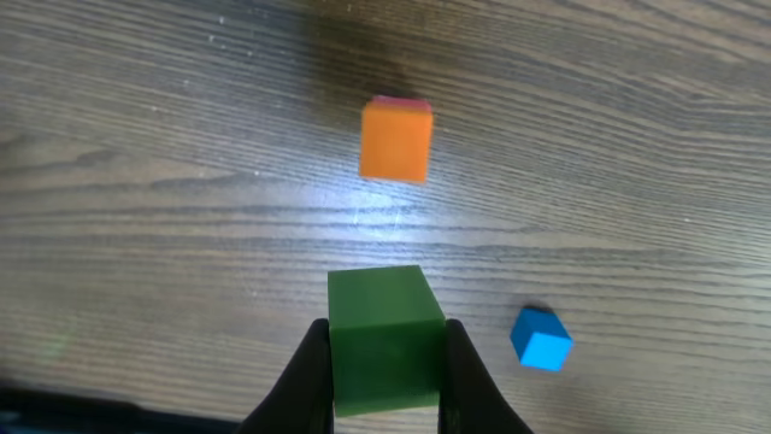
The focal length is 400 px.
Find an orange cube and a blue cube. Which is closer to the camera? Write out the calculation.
Orange cube: at (395, 140), depth ≈ 16.4 cm
Blue cube: at (541, 338), depth ≈ 24.2 cm
Comparison: 16.4 < 24.2
Answer: orange cube
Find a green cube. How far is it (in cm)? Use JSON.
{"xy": [383, 326], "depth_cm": 8.4}
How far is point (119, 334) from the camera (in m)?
0.276
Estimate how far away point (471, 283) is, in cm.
25.7
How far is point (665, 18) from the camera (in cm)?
19.9
